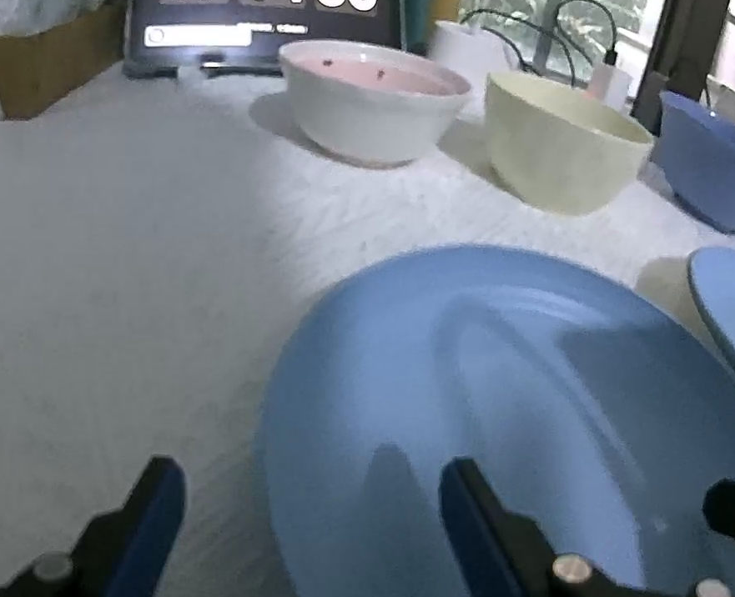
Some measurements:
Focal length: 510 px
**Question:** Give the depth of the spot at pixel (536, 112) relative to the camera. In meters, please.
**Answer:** ~0.265 meters.

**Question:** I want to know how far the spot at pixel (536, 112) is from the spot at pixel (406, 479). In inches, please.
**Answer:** ~8.6 inches.

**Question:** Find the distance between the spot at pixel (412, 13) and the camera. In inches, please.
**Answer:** ~18.6 inches.

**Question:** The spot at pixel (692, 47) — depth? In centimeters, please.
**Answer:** ~54.4 centimeters.

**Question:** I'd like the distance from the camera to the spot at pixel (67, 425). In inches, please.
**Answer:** ~5.1 inches.

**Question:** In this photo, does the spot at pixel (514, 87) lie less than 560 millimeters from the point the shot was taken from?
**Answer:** Yep.

